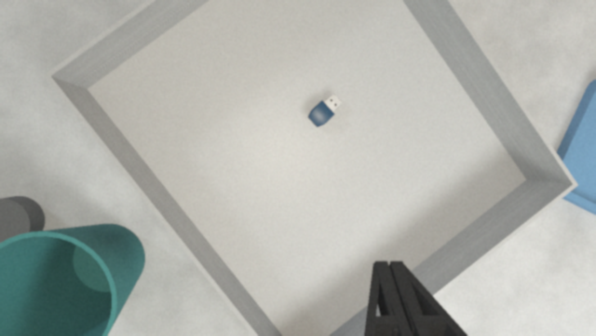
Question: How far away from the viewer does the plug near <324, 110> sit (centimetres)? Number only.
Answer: 32.6

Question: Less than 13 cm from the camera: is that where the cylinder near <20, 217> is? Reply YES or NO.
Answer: NO

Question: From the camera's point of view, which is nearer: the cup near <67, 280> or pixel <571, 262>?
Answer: cup near <67, 280>

